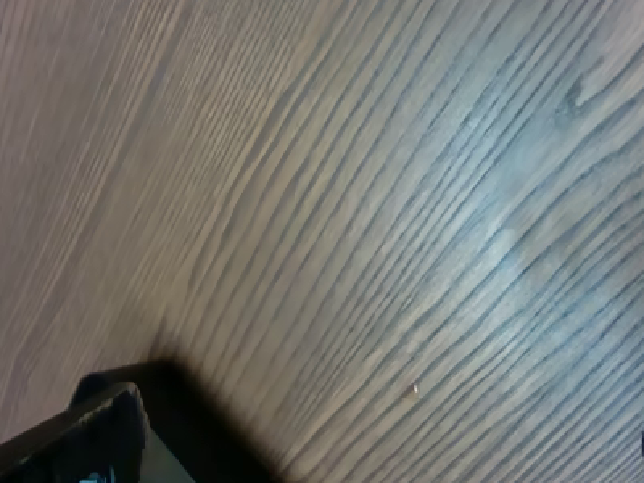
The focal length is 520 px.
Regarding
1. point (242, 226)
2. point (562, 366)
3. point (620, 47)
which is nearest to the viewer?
point (620, 47)

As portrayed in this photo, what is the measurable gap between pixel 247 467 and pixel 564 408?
0.606 ft

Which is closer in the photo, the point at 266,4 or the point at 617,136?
the point at 617,136

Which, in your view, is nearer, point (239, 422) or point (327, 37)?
point (327, 37)

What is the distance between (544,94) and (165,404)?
263mm

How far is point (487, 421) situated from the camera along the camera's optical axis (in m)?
0.236

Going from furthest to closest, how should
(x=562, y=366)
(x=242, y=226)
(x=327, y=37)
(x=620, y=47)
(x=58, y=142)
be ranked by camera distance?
(x=58, y=142), (x=242, y=226), (x=327, y=37), (x=562, y=366), (x=620, y=47)

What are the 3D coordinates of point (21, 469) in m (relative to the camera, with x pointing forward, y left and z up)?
(0.072, 0.037, -0.029)

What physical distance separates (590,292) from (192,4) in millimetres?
254

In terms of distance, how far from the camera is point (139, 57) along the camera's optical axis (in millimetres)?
324

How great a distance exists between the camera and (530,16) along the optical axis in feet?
0.653

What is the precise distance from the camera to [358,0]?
0.240 metres

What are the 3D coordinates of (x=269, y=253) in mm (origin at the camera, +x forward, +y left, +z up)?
(291, 27, -6)

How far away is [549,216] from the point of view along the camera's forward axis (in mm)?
207

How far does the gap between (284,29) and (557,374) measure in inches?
8.25

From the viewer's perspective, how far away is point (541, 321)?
215 mm

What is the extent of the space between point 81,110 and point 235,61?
13.4 centimetres

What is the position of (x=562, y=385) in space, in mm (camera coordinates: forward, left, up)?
(214, -103, -62)

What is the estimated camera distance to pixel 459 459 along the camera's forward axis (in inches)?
9.70

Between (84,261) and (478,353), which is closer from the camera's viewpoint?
(478,353)

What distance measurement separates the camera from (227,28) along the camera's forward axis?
284 mm

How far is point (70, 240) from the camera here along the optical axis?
387mm

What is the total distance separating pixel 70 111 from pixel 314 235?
8.07 inches
